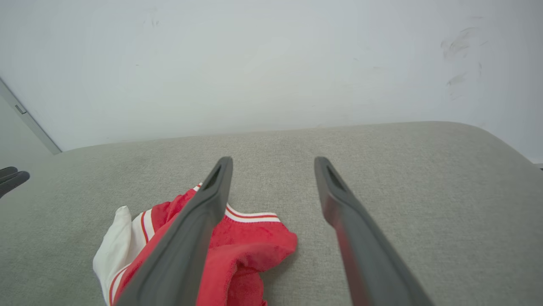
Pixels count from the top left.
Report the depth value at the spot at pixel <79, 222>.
30.6 cm.
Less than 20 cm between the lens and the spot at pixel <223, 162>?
Yes.
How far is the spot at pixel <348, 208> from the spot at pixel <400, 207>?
22.5 cm.
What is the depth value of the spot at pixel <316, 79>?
55.4 cm.
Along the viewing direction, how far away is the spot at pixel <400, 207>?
25.2 cm.
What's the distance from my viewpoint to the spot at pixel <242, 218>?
26.5 cm.
